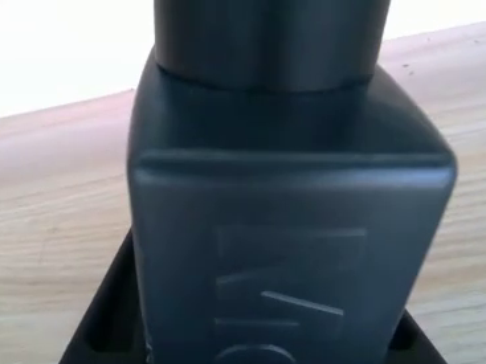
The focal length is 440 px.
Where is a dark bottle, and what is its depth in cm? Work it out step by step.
Position in the image: (291, 159)
Edge pixels: (131, 209), (442, 209)
Apparent size = 442 - 131 = 311 px
True size ≈ 3.7 cm
Distance from the camera = focal length · true size / apparent size = 440 · 3.7 / 311 = 5.2 cm
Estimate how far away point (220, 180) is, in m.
0.049
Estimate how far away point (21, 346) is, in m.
0.167
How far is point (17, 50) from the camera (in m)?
0.365
